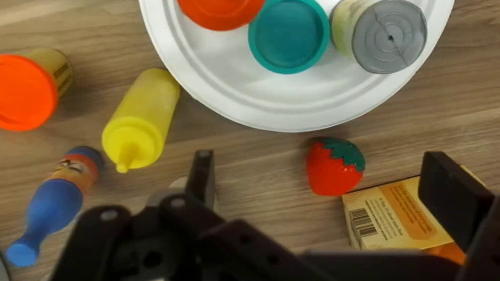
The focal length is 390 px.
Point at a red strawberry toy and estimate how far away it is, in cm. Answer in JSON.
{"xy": [334, 169], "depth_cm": 29.4}
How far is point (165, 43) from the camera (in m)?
0.273
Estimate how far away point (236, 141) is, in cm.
32.6
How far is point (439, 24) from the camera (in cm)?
27.7
